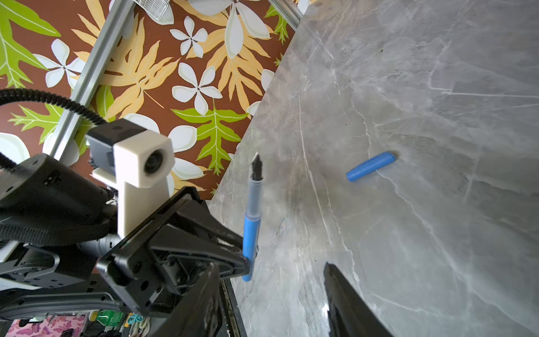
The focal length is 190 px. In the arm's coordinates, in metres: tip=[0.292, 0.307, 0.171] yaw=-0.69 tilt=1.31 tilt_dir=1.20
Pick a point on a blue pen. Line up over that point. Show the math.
Blue pen: pixel (253, 212)
Where the gripper would land: (398, 302)
Gap right in the image: about -0.017 m
Gap up in the image: about 0.040 m
Image right, in the arm's axes = (cos(yaw), sin(yaw)) = (cos(-0.69), sin(-0.69)) = (0.771, -0.637)
Image up, in the arm's axes = (-sin(yaw), cos(yaw)) = (0.637, 0.771)
Move = gap right * image right + gap up * image up = -0.017 * (0.771, -0.637) + 0.040 * (0.637, 0.771) = (0.012, 0.042) m
Target = tip + move = (0.292, 0.307) + (0.012, 0.042) = (0.304, 0.349) m
Length of the move = sqrt(0.012^2 + 0.042^2) = 0.044 m
Lined up to begin with (within 0.02 m)? 0.044 >= 0.02, so no
